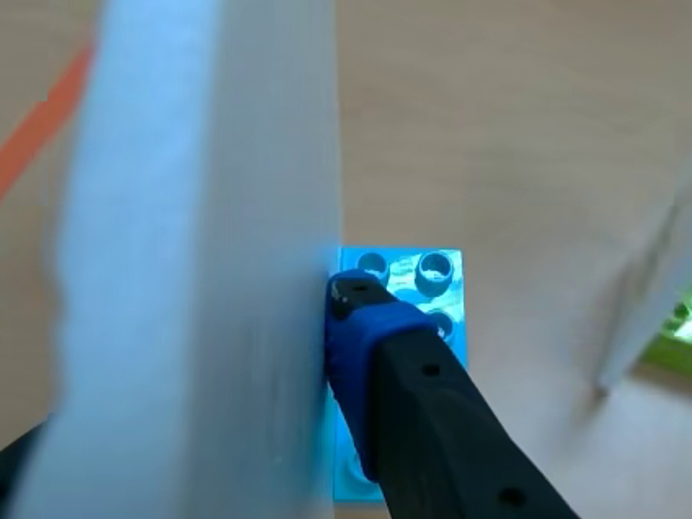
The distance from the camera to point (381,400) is 10 cm.
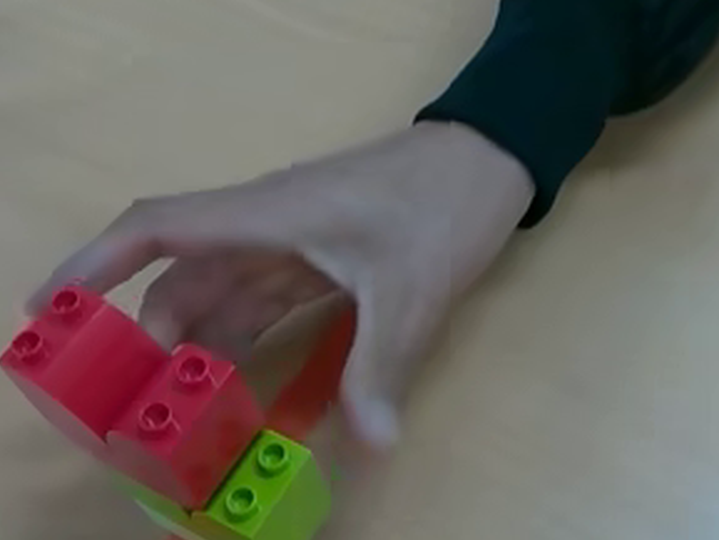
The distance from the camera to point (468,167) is 35 cm.
